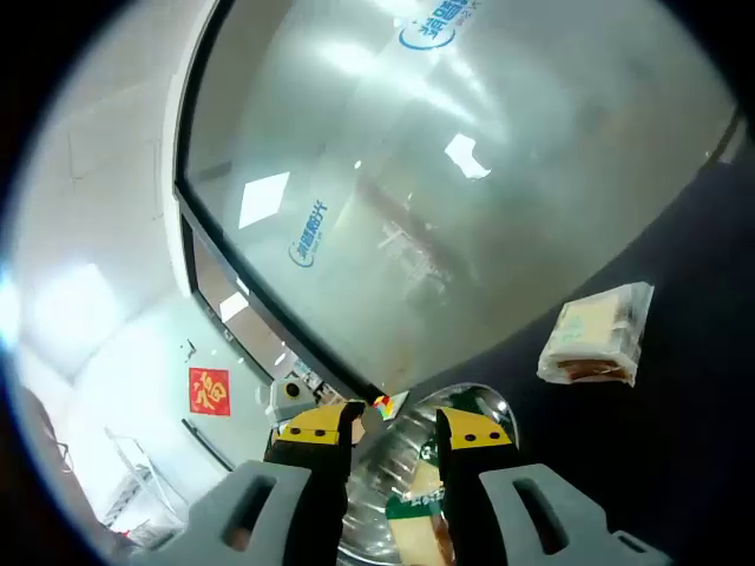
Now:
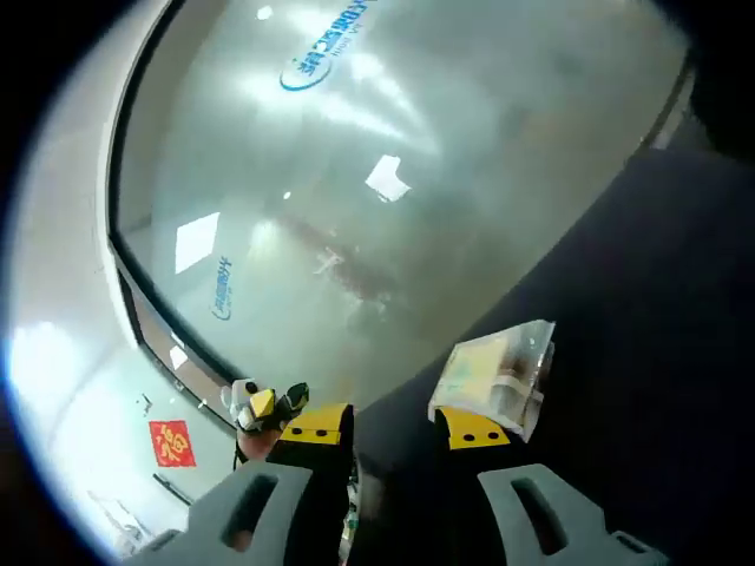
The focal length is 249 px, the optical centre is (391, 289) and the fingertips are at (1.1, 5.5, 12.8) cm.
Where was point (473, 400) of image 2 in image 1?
[591, 345]
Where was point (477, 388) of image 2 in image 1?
[594, 335]
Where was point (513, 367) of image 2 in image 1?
[628, 315]
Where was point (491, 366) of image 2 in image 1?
[607, 316]
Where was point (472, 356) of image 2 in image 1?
[583, 312]
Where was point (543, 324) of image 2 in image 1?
[645, 287]
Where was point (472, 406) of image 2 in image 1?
[590, 349]
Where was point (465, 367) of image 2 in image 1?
[577, 321]
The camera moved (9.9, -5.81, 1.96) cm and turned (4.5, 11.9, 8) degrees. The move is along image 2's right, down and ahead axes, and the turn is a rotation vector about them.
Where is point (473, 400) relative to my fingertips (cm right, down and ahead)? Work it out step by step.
In image 1: (591, 345)
Lens distortion: too large to triangulate
Estimated depth: about 21.5 cm
Right of the camera: about 7.9 cm
Down from the camera: about 10.7 cm
From the fingertips = (right, down, depth) - fingertips = (7.9, 10.7, 21.5) - (1.1, 5.5, 12.8) = (6.8, 5.2, 8.7) cm
Would closing now pinch that exact spot? no
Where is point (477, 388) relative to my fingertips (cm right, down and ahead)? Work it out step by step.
In image 1: (594, 335)
Lens distortion: too large to triangulate
Estimated depth: about 22.1 cm
Right of the camera: about 8.4 cm
Down from the camera: about 9.8 cm
From the fingertips = (right, down, depth) - fingertips = (8.4, 9.8, 22.1) - (1.1, 5.5, 12.8) = (7.3, 4.3, 9.3) cm
Would closing now pinch that exact spot? no
